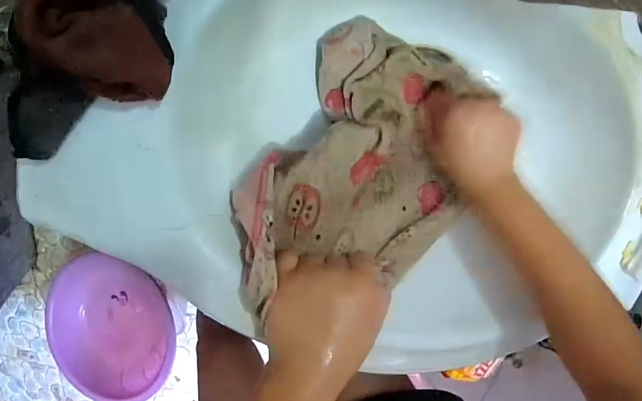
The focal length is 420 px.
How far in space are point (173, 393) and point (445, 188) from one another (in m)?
1.176

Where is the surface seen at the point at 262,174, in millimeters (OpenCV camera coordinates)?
(-41, -19, 287)

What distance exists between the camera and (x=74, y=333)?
31.73 inches

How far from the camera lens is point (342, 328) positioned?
0.266 meters

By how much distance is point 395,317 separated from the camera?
0.366 meters

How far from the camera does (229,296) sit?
0.904 feet

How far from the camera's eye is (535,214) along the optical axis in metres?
0.296

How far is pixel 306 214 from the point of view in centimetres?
30.4

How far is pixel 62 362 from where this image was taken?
2.534ft

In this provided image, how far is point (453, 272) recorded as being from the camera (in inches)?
14.09

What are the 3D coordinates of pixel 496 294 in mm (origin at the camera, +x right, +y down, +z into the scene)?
(157, 83, 341)

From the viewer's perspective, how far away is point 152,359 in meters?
0.891

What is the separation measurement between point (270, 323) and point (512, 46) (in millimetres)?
317

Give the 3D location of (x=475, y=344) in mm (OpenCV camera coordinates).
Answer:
(141, 131, 345)
